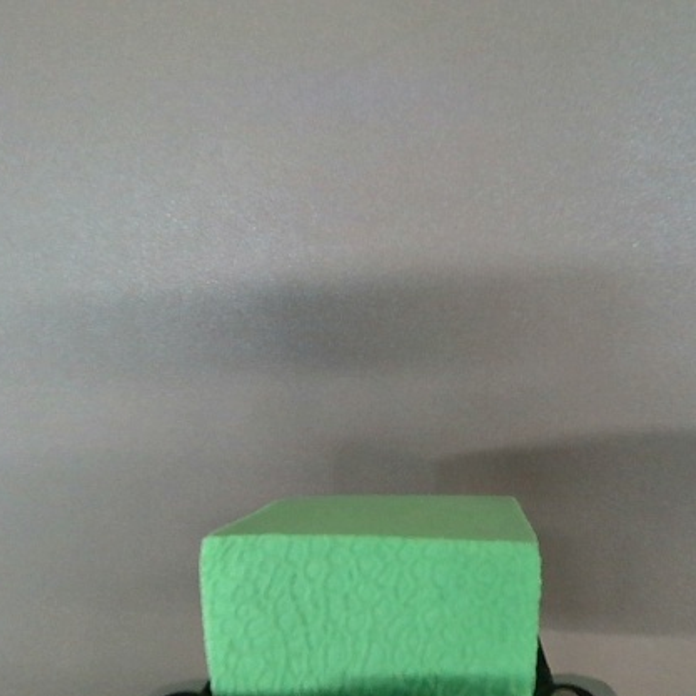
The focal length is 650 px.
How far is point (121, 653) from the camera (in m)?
0.264
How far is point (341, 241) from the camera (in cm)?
20.5
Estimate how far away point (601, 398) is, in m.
0.196
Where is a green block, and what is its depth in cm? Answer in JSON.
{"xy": [373, 618], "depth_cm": 11.0}
